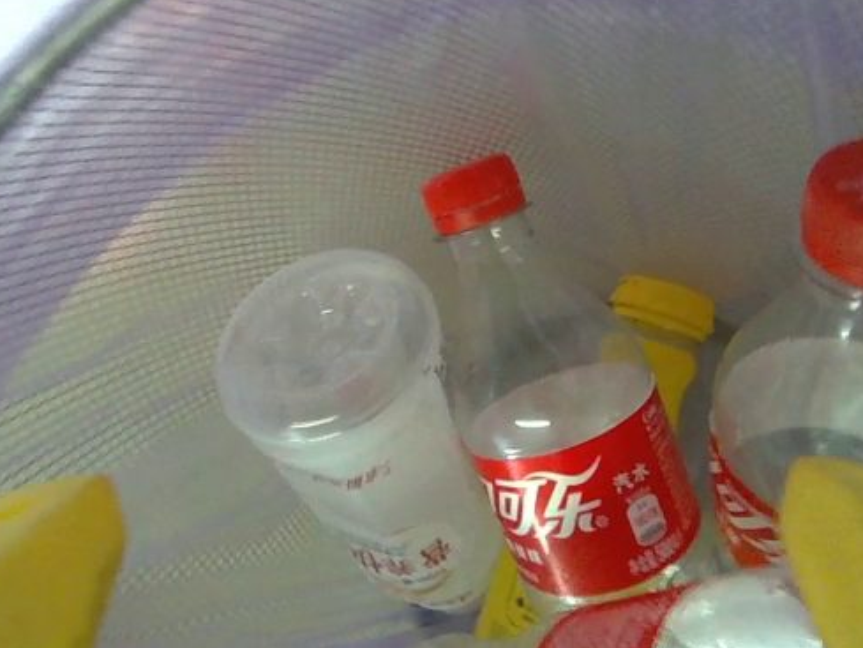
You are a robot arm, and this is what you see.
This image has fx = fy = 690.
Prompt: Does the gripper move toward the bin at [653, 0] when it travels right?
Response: Yes.

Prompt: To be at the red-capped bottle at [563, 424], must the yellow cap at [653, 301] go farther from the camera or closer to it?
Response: closer

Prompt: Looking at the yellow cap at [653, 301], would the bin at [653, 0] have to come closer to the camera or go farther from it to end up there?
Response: farther

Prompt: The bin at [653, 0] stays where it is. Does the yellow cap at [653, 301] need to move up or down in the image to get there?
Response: up

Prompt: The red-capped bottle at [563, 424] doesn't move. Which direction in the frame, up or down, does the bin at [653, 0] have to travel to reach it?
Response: down

